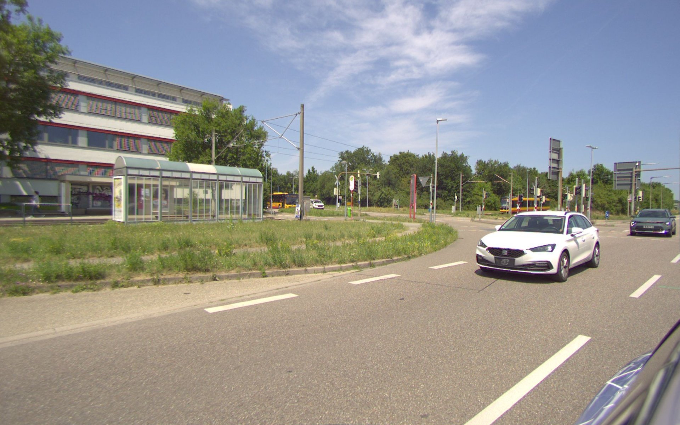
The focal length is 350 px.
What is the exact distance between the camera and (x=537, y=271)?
7140mm

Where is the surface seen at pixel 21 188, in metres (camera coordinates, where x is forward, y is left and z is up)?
(30.45, 27.16, 1.63)

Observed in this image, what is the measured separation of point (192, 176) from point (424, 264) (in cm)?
1215

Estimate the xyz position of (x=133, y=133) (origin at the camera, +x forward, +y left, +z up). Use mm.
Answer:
(36715, 21061, 7529)

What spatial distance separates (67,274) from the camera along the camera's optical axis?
6071mm

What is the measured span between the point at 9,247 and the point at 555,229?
12.9 meters

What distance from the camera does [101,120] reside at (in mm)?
34604

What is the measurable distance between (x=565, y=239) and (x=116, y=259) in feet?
31.2

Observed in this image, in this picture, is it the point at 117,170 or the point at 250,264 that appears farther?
the point at 117,170

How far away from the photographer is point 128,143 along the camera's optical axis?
3647cm

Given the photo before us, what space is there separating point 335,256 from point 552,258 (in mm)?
4798

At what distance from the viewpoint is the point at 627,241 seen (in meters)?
16.1

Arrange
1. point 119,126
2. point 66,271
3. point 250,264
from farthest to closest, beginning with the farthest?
point 119,126 → point 250,264 → point 66,271

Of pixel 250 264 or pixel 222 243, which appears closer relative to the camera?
pixel 250 264

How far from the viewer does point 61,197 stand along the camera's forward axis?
2305 centimetres

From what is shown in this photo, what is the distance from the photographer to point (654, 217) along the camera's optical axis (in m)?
19.8

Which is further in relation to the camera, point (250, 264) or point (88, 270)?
point (250, 264)

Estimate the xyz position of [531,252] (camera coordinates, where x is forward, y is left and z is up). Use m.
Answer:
(7.22, -4.03, -0.87)

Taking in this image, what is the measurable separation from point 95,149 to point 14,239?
2984cm

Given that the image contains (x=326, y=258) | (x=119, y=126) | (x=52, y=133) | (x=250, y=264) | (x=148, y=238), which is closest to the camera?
(x=250, y=264)

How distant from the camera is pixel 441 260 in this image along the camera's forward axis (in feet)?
33.6

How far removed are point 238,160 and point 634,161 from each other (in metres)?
42.5

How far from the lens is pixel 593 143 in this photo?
107 ft
